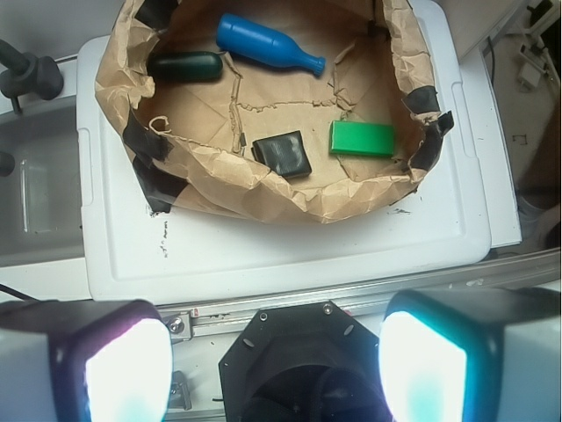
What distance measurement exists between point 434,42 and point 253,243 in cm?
29.9

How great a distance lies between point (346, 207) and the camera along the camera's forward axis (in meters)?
0.20

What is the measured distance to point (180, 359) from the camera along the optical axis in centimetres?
28.4

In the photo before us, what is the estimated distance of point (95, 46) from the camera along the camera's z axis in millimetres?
318

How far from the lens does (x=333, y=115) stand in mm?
300

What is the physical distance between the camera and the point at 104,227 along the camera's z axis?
0.978ft

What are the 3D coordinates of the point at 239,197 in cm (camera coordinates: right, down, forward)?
(-1.9, -1.2, 20.2)

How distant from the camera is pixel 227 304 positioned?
288mm

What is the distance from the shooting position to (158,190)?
0.25 m

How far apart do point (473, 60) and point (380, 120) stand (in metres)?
0.14

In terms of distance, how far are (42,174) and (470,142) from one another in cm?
47.4

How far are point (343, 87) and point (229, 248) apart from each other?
204mm

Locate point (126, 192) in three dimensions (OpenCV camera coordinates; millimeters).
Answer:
(-147, -23, 300)

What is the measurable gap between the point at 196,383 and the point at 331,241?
19.7cm

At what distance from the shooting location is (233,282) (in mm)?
290

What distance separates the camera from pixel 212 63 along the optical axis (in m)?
0.29

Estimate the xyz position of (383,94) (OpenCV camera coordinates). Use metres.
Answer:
(0.121, -0.125, 0.295)

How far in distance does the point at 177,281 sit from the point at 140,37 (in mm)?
219
